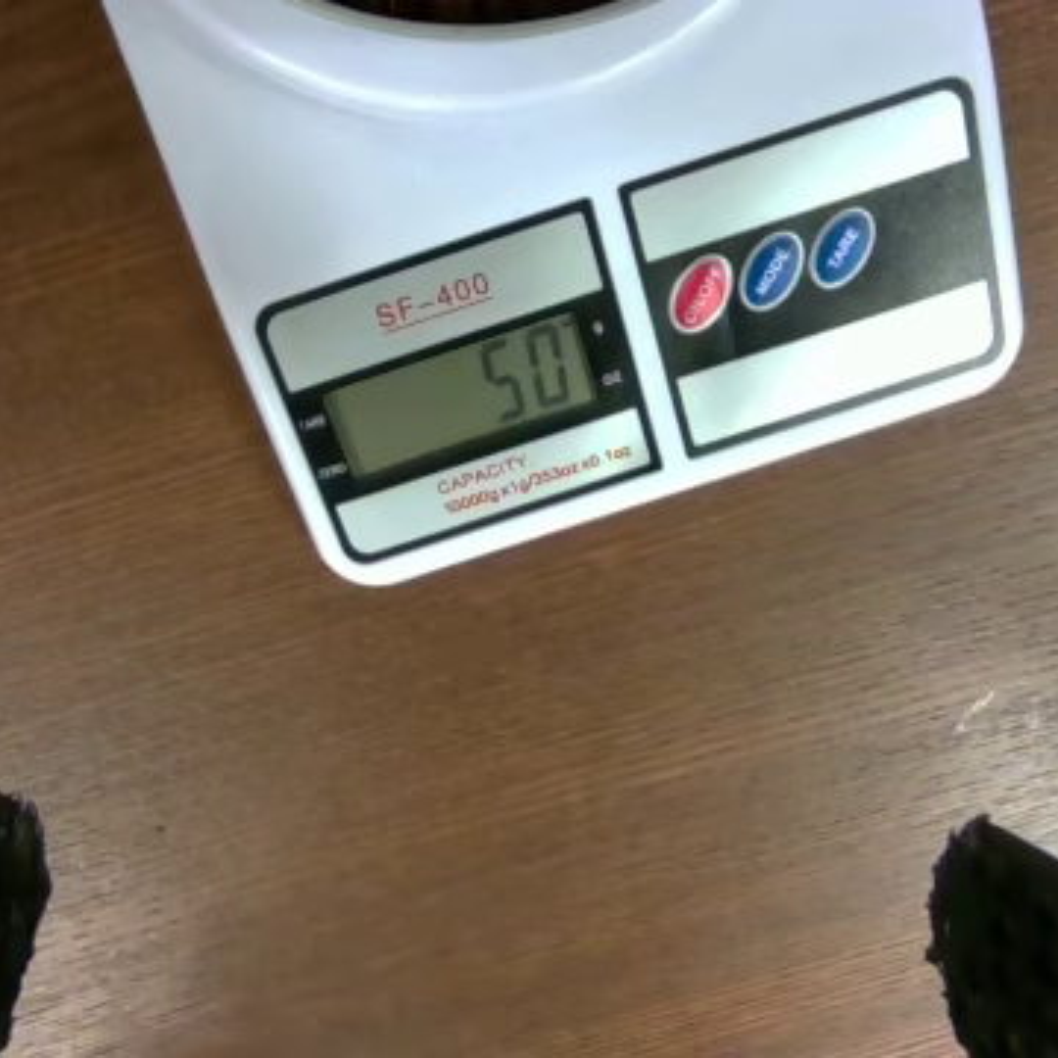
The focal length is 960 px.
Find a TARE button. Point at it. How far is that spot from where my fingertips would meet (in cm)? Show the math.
Where the fingertips would meet: at (497, 868), depth ≈ 9.5 cm
TARE button: at (697, 298), depth ≈ 18.7 cm
Ahead = object depth − fingertip depth = 18.7 − 9.5 = 9.2 cm
Right of the fingertips ≈ 3.8 cm
Down from the fingertips ≈ -7.9 cm
Straight-line distance = √(ahead² + right² + down²) = √(9.2² + 3.8² + (-7.9)²) = 12.7 cm
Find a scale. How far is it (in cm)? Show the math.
Location: (606, 236)
Edges: (216, 292), (1018, 292)
Size in pixels = 1018 − 216 = 802 px
Actual size ≈ 15.8 cm
Distance = focal length × actual size / size in pixels = 960 × 15.8 / 802 = 18.9 cm
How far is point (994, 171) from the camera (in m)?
0.183
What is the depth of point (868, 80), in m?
0.176
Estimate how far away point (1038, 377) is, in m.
0.211
